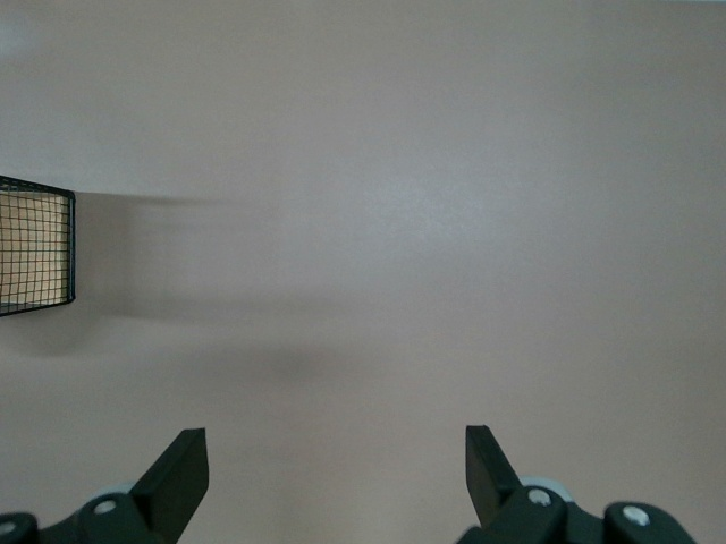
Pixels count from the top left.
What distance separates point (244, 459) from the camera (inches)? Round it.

around 25 inches

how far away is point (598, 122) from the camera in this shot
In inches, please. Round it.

around 24 inches

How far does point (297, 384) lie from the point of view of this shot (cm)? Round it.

around 63 centimetres

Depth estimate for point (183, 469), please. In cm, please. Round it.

around 13 centimetres

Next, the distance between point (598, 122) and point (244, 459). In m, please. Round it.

around 0.70 metres

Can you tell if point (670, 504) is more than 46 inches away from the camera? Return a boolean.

false

